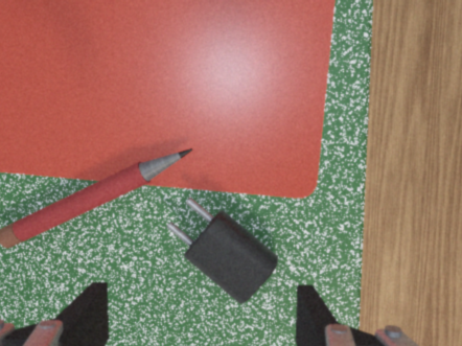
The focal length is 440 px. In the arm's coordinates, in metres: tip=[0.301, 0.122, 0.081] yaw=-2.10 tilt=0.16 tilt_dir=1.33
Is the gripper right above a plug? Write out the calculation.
Plug: at (228, 254)
Going straight down, the gripper lands at: (231, 249)
Gap right in the picture: about -0.002 m
Gap up in the picture: about -0.002 m
Picture right, in the arm's axes = (cos(yaw), sin(yaw)) = (cos(-2.10), sin(-2.10)) = (-0.505, -0.863)
Picture up, in the arm's axes = (-sin(yaw), cos(yaw)) = (0.863, -0.505)
Move = gap right * picture right + gap up * picture up = -0.002 * (-0.505, -0.863) + (-0.002) * (0.863, -0.505) = (-0.001, 0.003) m
Goal = tip + move = (0.301, 0.122) + (-0.001, 0.003) = (0.300, 0.125) m
Distance to move = sqrt((-0.001)^2 + 0.003^2) = 0.003 m
Lined up (within 0.02 m)? 0.003 < 0.02, so yes
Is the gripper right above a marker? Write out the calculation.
Marker: at (86, 200)
Going straight down, the gripper lands at: (231, 249)
Gap right in the picture: about -0.090 m
Gap up in the picture: about 0.021 m
Picture right, in the arm's axes = (cos(yaw), sin(yaw)) = (cos(-2.10), sin(-2.10)) = (-0.505, -0.863)
Picture up, in the arm's axes = (-sin(yaw), cos(yaw)) = (0.863, -0.505)
Move = gap right * picture right + gap up * picture up = -0.090 * (-0.505, -0.863) + 0.021 * (0.863, -0.505) = (0.064, 0.067) m
Goal = tip + move = (0.301, 0.122) + (0.064, 0.067) = (0.365, 0.189) m
Distance to move = sqrt(0.064^2 + 0.067^2) = 0.093 m
Lined up (within 0.02 m)? 0.093 >= 0.02, so no
